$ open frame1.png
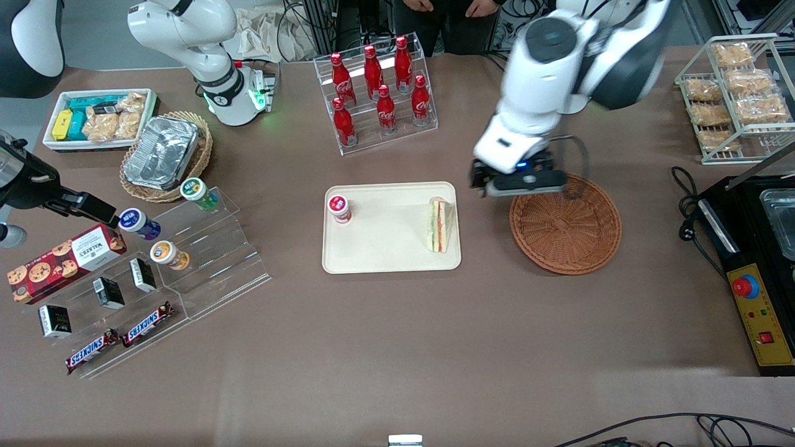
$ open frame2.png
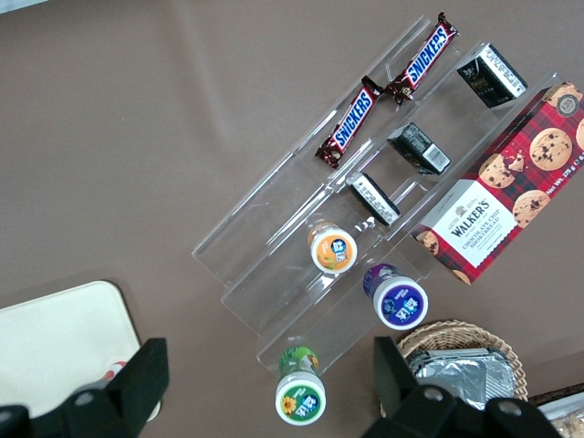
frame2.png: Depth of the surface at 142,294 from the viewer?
585 mm

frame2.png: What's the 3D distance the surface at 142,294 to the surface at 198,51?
390 mm

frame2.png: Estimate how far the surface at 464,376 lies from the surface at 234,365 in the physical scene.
357 mm

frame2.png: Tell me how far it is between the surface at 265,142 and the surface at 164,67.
188 mm

